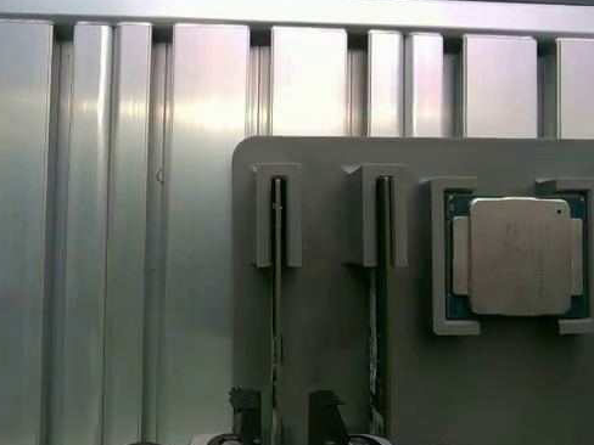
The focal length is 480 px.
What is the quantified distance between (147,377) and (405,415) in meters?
0.101

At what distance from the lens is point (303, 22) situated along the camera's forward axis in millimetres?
198

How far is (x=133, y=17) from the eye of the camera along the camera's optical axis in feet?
0.624

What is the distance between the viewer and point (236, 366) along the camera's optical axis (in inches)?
7.17

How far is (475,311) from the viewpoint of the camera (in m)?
0.178

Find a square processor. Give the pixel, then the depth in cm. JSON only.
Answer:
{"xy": [517, 257], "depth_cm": 18.0}

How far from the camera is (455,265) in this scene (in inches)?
7.04

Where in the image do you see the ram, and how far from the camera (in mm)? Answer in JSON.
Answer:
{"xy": [276, 293], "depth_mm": 166}

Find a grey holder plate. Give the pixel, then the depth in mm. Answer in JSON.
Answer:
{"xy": [505, 413], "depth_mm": 190}

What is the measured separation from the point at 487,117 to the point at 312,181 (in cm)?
7.9

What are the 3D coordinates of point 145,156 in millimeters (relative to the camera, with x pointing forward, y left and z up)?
(189, 61, 27)

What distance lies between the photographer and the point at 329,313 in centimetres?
18.5

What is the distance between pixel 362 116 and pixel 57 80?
0.413ft

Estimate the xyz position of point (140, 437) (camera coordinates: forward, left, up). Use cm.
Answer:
(18.2, 6.1, -8.4)

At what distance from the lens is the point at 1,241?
0.180m

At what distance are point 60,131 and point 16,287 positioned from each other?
0.212 feet

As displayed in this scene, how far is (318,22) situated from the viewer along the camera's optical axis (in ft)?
0.650
